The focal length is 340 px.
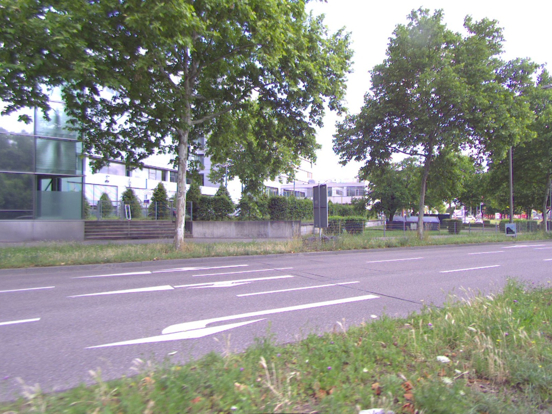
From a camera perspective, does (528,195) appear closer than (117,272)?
No

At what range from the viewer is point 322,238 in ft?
53.7

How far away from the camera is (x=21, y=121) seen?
61.6 feet

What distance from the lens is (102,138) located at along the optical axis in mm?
20805

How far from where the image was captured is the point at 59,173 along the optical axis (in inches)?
769

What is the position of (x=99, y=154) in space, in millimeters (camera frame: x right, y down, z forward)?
(-10472, -2989, 20644)

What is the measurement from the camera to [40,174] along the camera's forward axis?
19.2 metres

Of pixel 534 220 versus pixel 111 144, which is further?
pixel 534 220

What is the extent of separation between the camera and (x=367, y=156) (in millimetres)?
23245

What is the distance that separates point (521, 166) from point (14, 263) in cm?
3545

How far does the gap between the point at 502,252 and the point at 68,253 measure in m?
16.0

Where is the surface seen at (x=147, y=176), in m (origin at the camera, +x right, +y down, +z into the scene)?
(-17.24, -3.97, 46.36)

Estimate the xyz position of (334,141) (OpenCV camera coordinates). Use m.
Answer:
(2.67, -2.87, 15.53)

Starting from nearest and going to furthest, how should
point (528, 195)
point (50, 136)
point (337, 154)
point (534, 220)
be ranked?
point (337, 154) → point (50, 136) → point (534, 220) → point (528, 195)

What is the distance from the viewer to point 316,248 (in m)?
14.7

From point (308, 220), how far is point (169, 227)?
10668 millimetres

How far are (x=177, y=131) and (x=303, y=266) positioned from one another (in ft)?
32.1

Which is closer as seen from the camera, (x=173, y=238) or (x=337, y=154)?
(x=337, y=154)

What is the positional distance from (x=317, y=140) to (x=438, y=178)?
13278 mm

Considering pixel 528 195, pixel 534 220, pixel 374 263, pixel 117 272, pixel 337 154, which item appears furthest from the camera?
pixel 528 195

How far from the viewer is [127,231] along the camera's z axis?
69.7 feet

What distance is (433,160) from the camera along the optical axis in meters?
24.0

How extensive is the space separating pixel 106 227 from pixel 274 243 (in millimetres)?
11210
